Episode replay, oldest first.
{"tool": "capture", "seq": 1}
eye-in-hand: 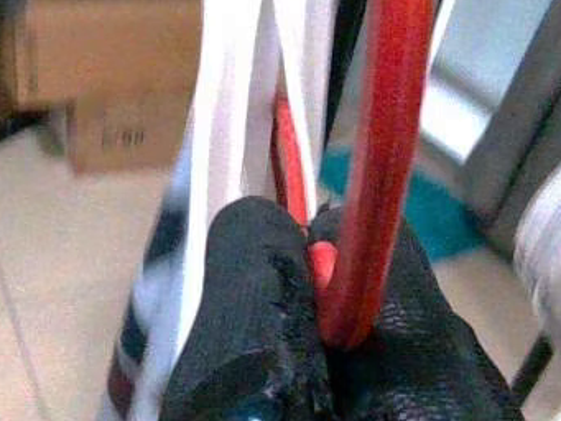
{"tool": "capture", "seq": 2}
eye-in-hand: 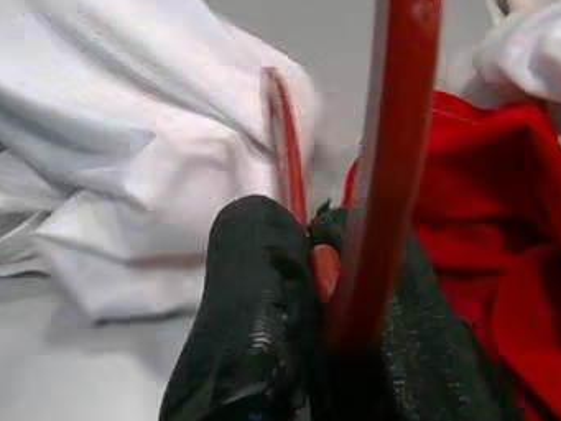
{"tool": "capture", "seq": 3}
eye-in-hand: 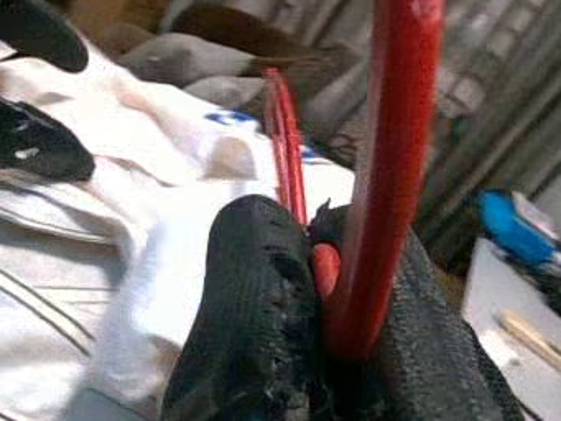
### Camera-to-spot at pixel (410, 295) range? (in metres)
0.069m

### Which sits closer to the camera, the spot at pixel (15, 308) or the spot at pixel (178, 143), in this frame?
The spot at pixel (15, 308)

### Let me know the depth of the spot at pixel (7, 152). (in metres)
0.275m

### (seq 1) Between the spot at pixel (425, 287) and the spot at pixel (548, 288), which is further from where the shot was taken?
The spot at pixel (548, 288)

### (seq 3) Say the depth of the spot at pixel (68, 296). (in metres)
0.270m

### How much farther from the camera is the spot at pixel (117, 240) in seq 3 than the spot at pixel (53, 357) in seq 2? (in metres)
0.043m

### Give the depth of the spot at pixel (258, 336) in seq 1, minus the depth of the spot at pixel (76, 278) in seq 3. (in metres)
-0.215m

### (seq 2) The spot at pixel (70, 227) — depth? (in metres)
0.245m

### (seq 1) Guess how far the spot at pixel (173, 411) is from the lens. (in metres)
0.062m

